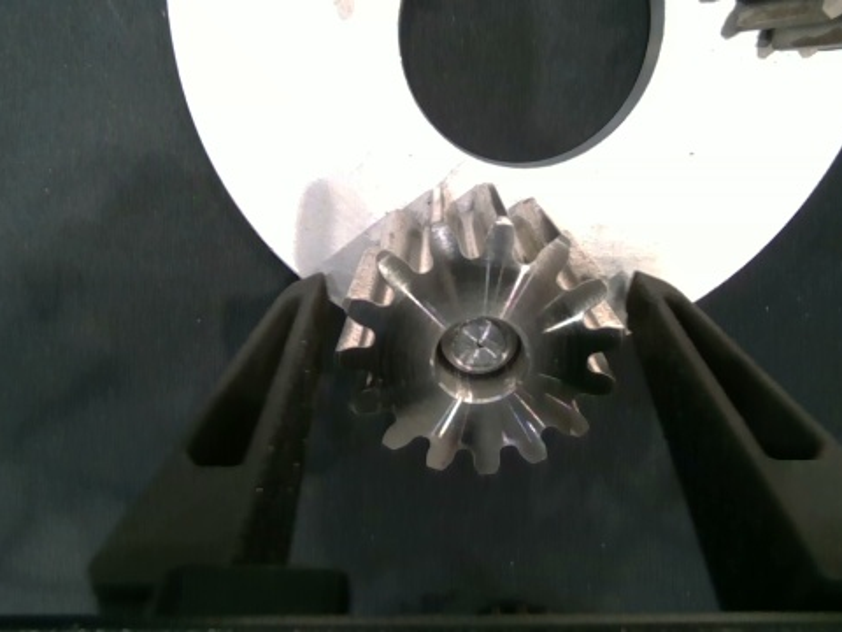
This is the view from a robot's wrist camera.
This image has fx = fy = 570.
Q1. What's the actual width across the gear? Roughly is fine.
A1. ~5 cm

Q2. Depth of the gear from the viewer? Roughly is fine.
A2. ~11 cm

